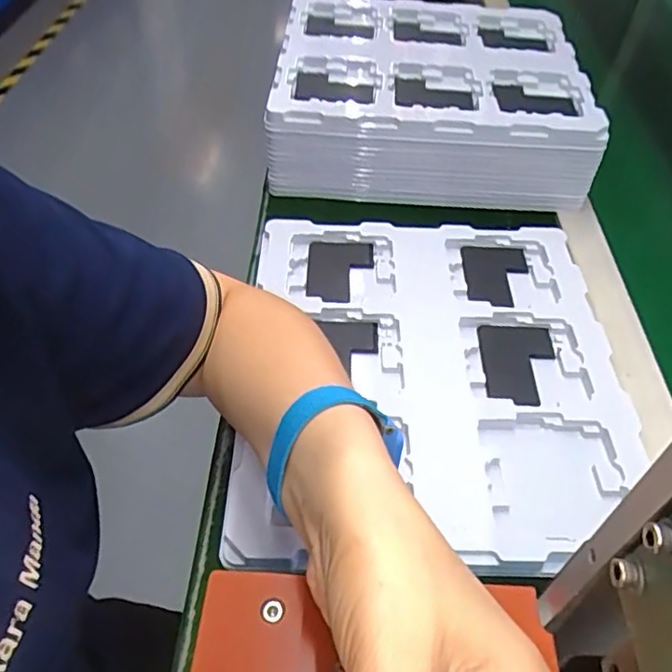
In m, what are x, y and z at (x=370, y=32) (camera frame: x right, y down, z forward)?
(0.040, -0.357, 0.712)

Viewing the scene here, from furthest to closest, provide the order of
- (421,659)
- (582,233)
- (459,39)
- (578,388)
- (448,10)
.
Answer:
1. (448,10)
2. (459,39)
3. (582,233)
4. (578,388)
5. (421,659)

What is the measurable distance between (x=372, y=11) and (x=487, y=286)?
16.10 inches

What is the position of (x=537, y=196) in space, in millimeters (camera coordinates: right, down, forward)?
(202, -140, 603)

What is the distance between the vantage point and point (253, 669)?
226 millimetres

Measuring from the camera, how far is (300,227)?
1.844 ft

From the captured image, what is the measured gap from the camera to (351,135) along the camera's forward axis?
1.888 ft

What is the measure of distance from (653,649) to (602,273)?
0.456 metres

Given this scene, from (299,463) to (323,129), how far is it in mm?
410

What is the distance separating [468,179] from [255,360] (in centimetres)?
35.0

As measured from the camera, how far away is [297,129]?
574mm

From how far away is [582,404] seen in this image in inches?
17.12

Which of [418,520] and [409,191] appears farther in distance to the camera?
[409,191]

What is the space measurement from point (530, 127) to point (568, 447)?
0.989ft

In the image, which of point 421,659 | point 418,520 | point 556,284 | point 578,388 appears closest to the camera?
point 421,659

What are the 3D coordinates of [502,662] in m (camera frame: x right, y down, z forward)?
(0.049, 0.095, 0.174)

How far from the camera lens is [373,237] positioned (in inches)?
21.76

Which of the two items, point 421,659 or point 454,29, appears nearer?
point 421,659

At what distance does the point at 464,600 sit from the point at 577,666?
0.294ft

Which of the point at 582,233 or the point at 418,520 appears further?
the point at 582,233

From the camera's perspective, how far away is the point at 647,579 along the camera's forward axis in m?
0.177

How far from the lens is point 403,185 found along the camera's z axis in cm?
60.4

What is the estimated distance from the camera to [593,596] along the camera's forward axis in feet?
0.739
